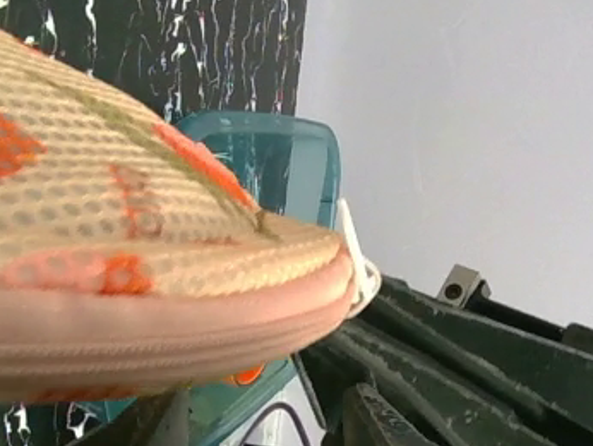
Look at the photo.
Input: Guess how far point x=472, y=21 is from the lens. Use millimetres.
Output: 760 millimetres.
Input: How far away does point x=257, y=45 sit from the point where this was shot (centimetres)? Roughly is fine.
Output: 67 centimetres.
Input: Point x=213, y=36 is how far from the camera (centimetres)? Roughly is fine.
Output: 58 centimetres.
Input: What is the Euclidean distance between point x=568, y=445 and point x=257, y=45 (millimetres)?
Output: 565 millimetres.
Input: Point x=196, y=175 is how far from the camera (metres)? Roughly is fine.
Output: 0.11 metres.
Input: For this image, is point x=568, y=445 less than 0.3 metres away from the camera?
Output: Yes.
